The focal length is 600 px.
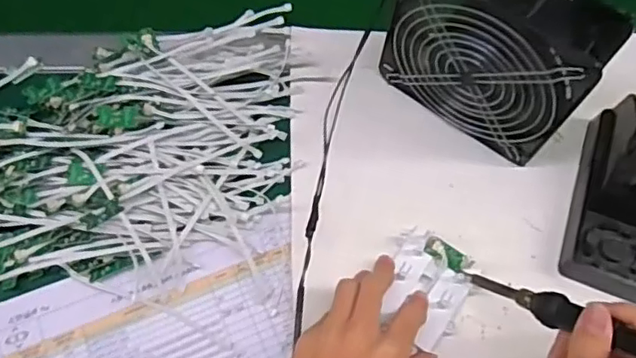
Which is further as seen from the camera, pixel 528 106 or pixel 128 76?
pixel 128 76

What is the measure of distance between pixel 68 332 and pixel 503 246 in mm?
339

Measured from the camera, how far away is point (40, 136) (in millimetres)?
479

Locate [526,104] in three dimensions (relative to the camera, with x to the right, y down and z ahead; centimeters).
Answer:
(15.1, -5.5, 45.4)

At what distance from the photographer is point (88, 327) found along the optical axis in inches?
17.26

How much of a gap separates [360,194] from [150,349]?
208mm

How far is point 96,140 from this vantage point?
1.546ft

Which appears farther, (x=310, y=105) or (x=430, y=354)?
(x=310, y=105)

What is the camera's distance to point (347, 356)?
0.38 m

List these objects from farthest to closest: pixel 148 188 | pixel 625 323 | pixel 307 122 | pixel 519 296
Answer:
pixel 307 122 → pixel 148 188 → pixel 519 296 → pixel 625 323

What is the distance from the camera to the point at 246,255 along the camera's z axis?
458 millimetres

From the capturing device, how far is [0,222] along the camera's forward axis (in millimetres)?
454

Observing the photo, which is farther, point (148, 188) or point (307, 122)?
point (307, 122)

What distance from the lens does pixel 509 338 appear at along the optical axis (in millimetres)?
460

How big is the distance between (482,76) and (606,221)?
0.16m

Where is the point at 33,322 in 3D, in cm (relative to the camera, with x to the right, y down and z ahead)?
(-21.0, 10.5, 43.5)

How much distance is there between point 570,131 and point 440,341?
0.732ft

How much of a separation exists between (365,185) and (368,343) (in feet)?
0.56

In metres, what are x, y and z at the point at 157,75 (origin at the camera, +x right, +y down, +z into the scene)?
(-0.137, -0.088, 0.505)

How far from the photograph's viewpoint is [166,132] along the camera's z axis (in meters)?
0.47

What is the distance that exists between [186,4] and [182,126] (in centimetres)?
60.3

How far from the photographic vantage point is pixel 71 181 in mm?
455

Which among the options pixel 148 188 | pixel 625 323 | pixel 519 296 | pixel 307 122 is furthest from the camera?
pixel 307 122
